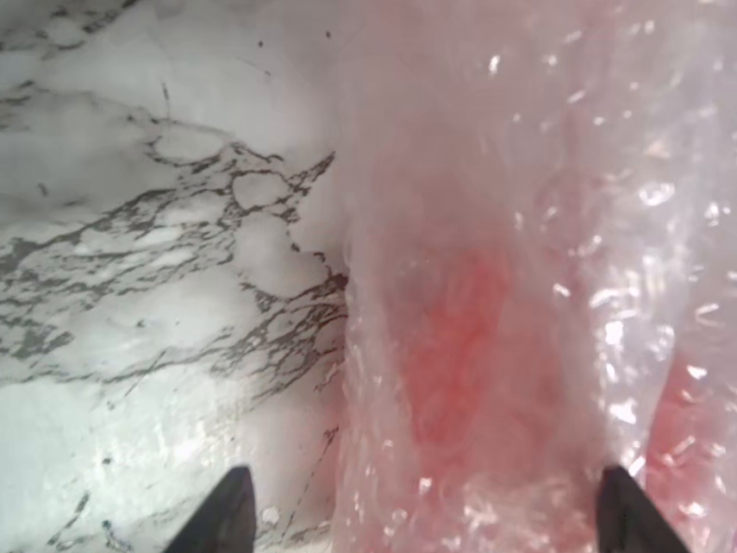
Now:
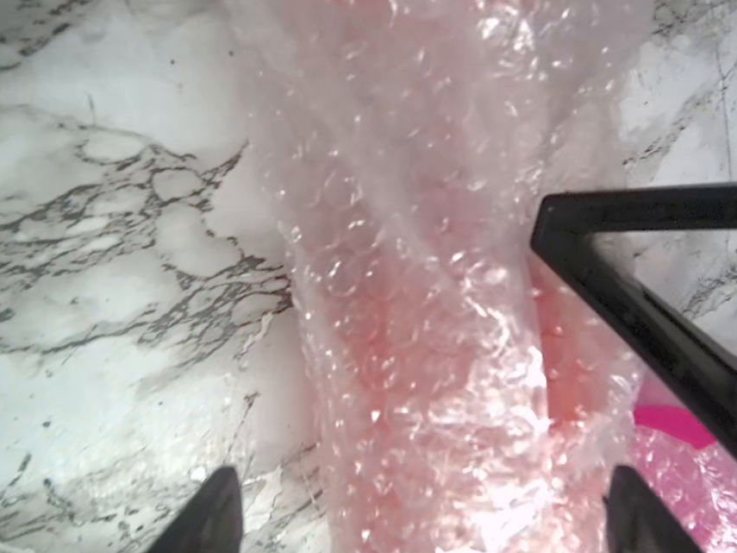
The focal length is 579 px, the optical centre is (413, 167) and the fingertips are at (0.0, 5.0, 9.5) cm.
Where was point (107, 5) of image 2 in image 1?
out of view
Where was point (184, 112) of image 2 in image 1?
[271, 105]
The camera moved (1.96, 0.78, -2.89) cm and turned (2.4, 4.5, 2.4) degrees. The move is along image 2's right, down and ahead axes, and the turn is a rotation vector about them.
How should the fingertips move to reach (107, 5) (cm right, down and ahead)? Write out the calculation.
Same point in image 1: out of view, so can't triangulate
Depth by eye ≈ 14.1 cm
Right of the camera ≈ -7.5 cm
Down from the camera ≈ -3.7 cm
Offset = (right, down, depth) - fingertips = (-7.5, -3.7, 14.1) - (0.0, 5.0, 9.5) = (-7.5, -8.7, 4.6) cm
Is that point where the fingertips would close? no
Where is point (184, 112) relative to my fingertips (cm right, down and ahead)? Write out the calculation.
Same point in image 1: (271, 105)
Lens distortion: small
Corrected for the turn = (271, 105) rotated by (-2.4, -4.5, -2.4) degrees = (220, 135)
Parallax in x = 220 - 184 = 36 px
Pixels from centre = 220 - 413 = -193 px
Depth = (focal length · move right - pixels from centre · move ahead) / parallax = (579 · 1.96 - (-193) · (-2.89)) / 36 = (1134.84 - 557.77) / 36 = 577.07 / 36 = 16.0 cm
Right of the camera = (x - centre x) · depth / focal length = (184 - 413) · 16.0 / 579 = -6.3 cm
Down from the camera = (y - centre y) · depth / focal length = (112 - 167) · 16.0 / 579 = -1.5 cm
Offset = (right, down, depth) - fingertips = (-6.3, -1.5, 16.0) - (0.0, 5.0, 9.5) = (-6.3, -6.5, 6.5) cm
Is that point where the fingertips would close? no
